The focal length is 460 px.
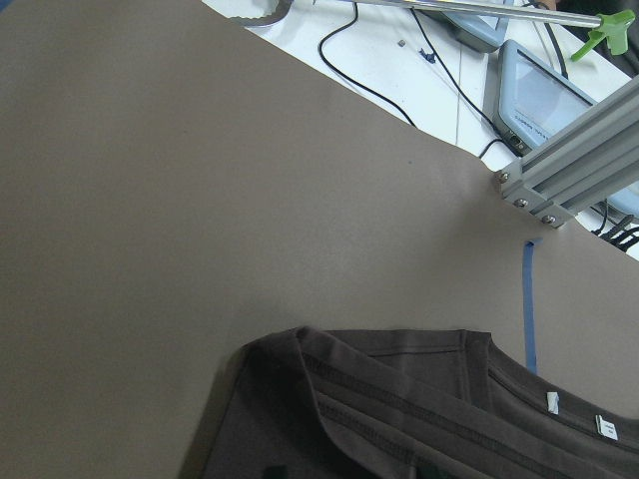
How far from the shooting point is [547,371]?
0.334m

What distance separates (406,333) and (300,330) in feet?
0.242

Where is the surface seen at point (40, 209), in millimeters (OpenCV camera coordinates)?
(-134, -16, 222)

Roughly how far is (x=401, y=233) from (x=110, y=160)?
0.626 ft

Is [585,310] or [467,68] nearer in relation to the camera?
[585,310]

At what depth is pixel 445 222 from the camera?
35.3 cm

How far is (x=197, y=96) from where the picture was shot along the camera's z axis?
0.969ft

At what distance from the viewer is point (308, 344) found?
255 mm

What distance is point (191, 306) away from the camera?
0.235 meters

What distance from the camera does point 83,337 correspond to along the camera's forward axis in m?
0.206

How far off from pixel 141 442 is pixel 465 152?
329 mm

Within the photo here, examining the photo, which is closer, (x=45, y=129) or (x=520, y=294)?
(x=45, y=129)

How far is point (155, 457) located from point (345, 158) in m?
0.223

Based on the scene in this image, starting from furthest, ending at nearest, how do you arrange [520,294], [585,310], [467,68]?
[467,68] > [585,310] > [520,294]

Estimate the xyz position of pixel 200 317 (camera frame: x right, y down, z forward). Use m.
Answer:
(-0.060, 0.038, 0.235)

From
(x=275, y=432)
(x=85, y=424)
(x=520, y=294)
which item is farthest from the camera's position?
(x=520, y=294)

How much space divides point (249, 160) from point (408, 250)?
0.409 ft

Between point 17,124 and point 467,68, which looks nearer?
point 17,124

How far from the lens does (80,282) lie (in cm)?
21.6

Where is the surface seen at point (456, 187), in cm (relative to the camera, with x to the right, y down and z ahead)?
(11.1, -4.5, 37.8)

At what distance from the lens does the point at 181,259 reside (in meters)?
0.243

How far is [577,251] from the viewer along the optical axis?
1.373 ft

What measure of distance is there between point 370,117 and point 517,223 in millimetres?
153
